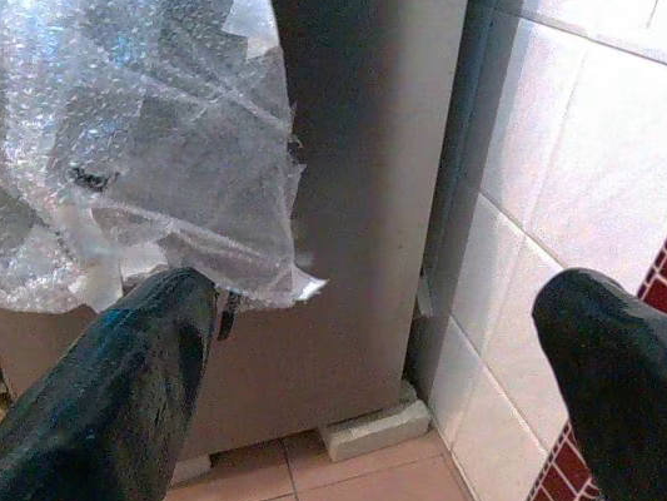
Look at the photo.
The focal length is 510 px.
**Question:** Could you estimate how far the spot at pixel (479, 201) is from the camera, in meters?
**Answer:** Roughly 0.707 meters

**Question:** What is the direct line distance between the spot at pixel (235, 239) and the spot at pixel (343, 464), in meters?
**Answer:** Roughly 0.525 meters

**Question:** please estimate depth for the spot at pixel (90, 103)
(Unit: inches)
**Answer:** Roughly 15.5 inches

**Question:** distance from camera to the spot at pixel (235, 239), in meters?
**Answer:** Roughly 0.519 meters

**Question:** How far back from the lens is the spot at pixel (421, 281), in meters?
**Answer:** Roughly 0.841 meters

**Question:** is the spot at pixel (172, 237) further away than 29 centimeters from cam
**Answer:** Yes

